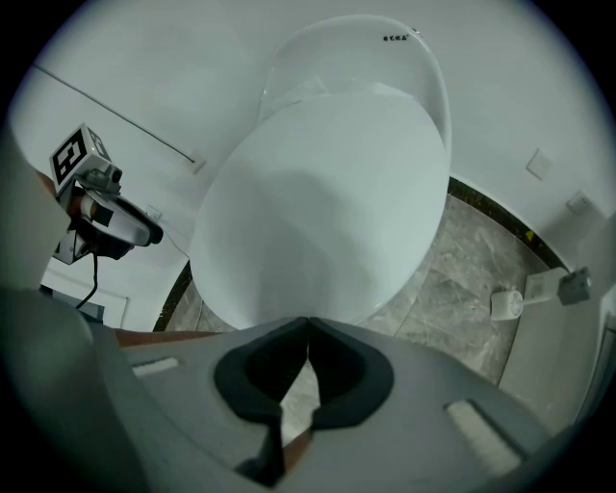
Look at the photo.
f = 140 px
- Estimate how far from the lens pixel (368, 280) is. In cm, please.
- Approximately 11.9 cm
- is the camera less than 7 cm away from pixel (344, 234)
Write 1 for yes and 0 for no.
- 0
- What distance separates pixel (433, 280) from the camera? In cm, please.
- Approximately 42.6 cm
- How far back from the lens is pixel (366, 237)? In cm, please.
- Approximately 12.8 cm
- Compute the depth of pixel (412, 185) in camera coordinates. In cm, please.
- Approximately 12.7 cm
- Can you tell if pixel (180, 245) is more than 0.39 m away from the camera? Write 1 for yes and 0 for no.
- 1
